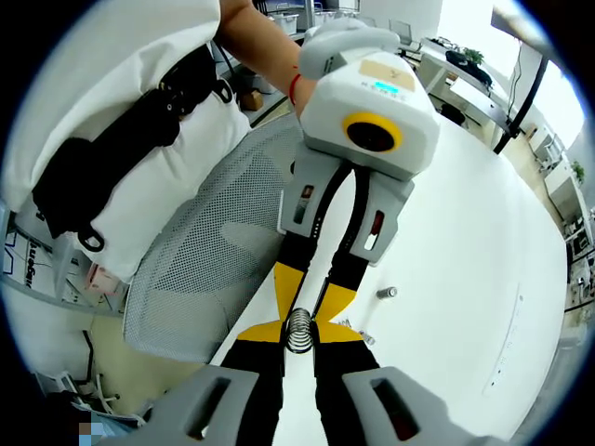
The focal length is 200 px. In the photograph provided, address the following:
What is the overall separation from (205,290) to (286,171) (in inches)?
9.25

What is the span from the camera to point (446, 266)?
294 millimetres

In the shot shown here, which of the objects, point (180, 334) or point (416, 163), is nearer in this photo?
point (416, 163)

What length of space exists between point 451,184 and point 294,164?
0.433 meters

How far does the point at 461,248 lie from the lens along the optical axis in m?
0.302

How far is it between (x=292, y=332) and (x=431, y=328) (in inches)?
11.83

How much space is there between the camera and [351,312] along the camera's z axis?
0.933ft

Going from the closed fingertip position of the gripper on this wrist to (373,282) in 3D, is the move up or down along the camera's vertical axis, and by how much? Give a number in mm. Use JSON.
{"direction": "down", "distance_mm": 24}

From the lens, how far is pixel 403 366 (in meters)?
0.237

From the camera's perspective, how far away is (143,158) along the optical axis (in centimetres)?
11.5

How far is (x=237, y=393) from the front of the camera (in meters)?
0.044

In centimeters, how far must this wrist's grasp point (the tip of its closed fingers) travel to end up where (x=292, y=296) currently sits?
2.0

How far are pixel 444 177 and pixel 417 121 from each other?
43.7 cm

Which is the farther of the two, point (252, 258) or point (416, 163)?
point (252, 258)

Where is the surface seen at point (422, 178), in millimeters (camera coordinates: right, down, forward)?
(272, -115, 368)

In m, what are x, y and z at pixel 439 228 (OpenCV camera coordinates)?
(0.277, -0.005, 0.323)

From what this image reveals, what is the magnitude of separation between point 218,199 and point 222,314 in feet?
0.632

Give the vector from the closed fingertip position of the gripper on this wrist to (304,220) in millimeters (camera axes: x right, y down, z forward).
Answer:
(-2, -68, 6)

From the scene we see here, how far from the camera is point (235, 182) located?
275 mm

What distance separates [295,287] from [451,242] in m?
0.354

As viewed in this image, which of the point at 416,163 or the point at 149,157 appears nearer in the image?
the point at 416,163

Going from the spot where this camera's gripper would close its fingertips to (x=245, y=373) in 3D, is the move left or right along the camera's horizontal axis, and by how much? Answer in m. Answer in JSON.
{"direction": "left", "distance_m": 0.023}

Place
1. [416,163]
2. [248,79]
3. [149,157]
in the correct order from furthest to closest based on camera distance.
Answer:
1. [248,79]
2. [149,157]
3. [416,163]

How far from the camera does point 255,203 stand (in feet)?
1.008

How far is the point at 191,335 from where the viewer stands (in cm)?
24.7

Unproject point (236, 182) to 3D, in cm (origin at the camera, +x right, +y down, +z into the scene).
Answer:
(-9.6, -7.1, 27.5)

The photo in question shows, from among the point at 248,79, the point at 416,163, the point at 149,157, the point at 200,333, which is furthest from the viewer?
the point at 248,79
